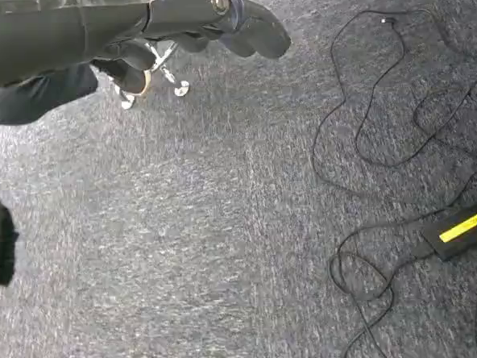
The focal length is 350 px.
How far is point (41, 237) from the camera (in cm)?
111.1
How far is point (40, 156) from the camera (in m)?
1.279
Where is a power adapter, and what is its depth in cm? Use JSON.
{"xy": [461, 228], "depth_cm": 55.4}
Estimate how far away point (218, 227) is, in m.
0.801
